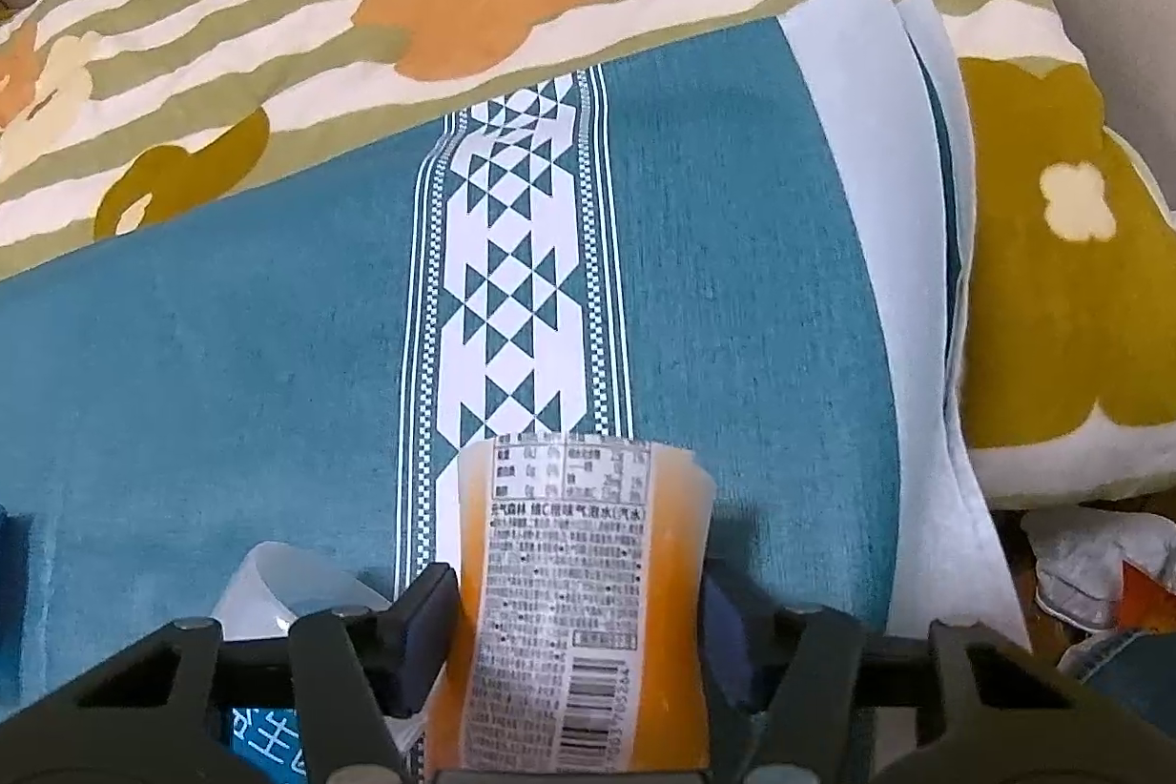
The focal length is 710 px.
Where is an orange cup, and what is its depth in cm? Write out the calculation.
Location: (580, 596)
Endpoints: (462, 603), (699, 608)
Size in the image = sqrt((699 - 462)**2 + (608 - 603)**2) = 237 px
True size ~ 4.1 cm
Distance = focal length * true size / size in the image = 710 * 4.1 / 237 = 12.3 cm
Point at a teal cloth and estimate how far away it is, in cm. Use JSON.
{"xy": [198, 396], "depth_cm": 23.9}
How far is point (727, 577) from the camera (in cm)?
12.2
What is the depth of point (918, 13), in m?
0.19
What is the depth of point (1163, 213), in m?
0.30
